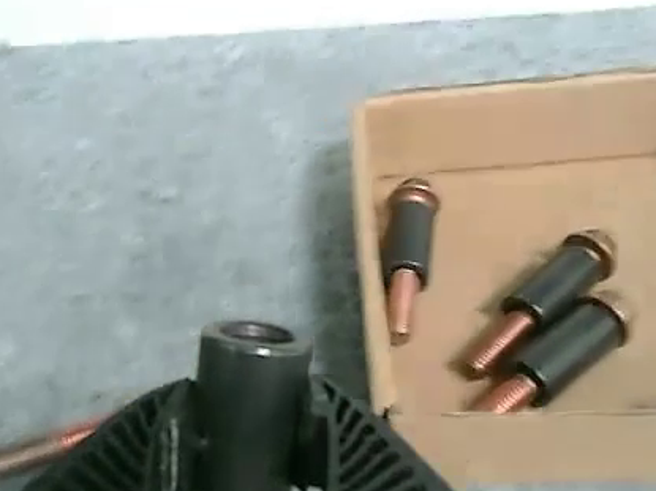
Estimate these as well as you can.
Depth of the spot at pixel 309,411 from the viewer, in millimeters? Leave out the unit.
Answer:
119
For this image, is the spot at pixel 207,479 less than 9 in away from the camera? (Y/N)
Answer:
Y
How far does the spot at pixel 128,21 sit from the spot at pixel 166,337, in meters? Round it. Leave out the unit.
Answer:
0.26
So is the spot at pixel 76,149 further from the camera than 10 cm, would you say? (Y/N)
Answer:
Y
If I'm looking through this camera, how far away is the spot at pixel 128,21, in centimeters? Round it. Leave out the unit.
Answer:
44
